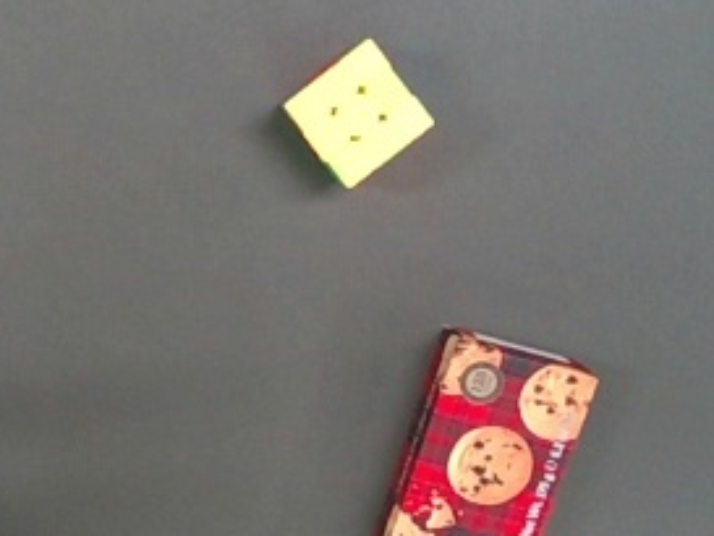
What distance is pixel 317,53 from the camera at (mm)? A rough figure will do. Somewhere near 577 mm.
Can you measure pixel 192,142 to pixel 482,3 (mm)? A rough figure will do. It comes to 180 mm.
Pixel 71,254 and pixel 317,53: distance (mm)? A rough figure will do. About 184 mm, straight-line.
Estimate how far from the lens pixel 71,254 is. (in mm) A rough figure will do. Looks like 577 mm.
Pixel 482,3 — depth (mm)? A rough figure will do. The depth is 587 mm.
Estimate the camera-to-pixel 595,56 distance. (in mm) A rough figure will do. Approximately 602 mm.
